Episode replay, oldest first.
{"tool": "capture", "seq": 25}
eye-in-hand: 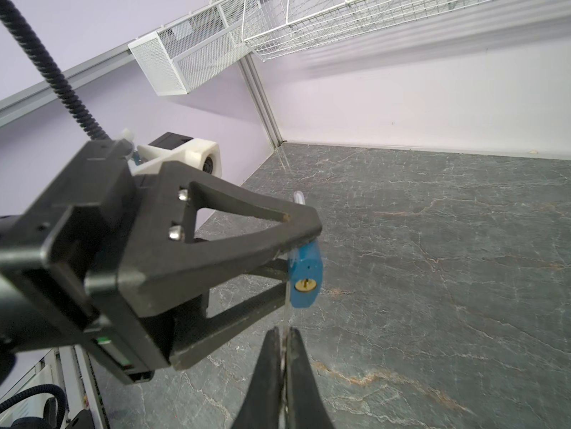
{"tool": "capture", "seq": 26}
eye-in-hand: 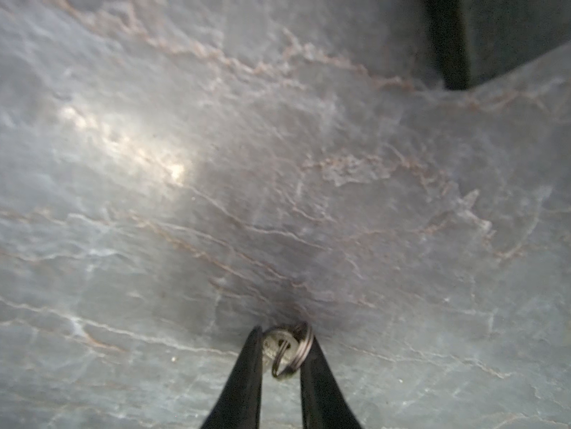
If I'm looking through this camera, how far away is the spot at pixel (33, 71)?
Approx. 5.1 centimeters.
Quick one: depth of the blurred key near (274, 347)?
Approx. 9.8 centimeters.
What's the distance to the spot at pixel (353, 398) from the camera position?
Approx. 12.3 centimeters.
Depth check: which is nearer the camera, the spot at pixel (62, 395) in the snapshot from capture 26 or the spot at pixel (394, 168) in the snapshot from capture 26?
The spot at pixel (394, 168) in the snapshot from capture 26.
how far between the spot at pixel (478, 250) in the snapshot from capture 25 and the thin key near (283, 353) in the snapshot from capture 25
Approx. 38.6 centimeters.
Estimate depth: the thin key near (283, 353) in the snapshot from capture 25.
Approx. 7.9 centimeters.
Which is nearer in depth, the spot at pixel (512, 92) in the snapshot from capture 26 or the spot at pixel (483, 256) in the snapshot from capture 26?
The spot at pixel (512, 92) in the snapshot from capture 26.
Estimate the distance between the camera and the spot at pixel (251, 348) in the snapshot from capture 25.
Approx. 37.4 centimeters.
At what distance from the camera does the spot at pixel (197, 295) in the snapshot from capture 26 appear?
Approx. 8.4 centimeters.
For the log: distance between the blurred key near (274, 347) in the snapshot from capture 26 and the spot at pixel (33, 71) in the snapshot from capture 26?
Approx. 10.5 centimeters.
